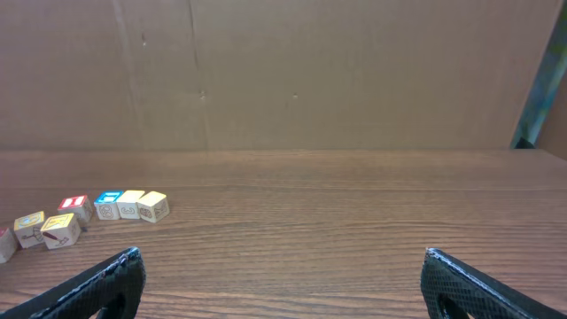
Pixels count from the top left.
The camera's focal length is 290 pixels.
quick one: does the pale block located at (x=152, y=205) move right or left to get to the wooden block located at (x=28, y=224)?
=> left
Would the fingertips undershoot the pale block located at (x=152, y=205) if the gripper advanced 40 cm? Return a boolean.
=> false
